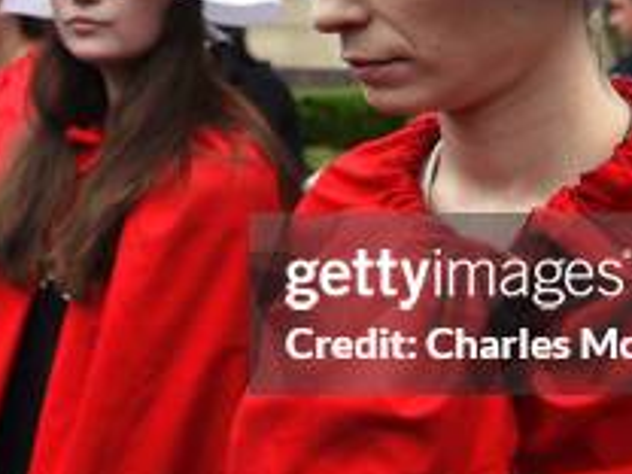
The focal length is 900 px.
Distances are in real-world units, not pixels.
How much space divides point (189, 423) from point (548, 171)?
85cm

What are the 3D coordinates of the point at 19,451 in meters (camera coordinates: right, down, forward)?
(-0.60, 0.44, 1.83)

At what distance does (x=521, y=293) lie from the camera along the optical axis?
112 cm

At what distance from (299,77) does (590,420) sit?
45.3 feet

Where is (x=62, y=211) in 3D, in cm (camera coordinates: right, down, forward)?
(-54, -5, 188)

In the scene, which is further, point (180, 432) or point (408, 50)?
point (180, 432)

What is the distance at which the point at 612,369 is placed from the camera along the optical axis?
1.06m

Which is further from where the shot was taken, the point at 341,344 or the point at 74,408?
the point at 74,408

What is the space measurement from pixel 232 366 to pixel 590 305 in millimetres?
833

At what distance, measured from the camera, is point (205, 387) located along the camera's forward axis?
174cm

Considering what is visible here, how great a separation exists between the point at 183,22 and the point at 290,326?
39.3 inches

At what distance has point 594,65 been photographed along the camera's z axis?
1234 millimetres

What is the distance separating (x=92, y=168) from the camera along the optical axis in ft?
6.12

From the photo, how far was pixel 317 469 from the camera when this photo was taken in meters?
1.11

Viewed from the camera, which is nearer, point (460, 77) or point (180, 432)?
point (460, 77)

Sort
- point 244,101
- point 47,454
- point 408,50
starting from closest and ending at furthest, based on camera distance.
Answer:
point 408,50 < point 47,454 < point 244,101

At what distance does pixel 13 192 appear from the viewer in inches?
74.7

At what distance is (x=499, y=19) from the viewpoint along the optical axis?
41.4 inches

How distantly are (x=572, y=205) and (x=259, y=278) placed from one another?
0.59 m

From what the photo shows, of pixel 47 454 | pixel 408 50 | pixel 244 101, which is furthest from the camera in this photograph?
pixel 244 101

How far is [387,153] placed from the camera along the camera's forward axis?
1386 mm

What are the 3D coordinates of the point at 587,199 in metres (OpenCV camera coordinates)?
(0.29, -0.05, 1.13)

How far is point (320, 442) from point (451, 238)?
0.29 meters
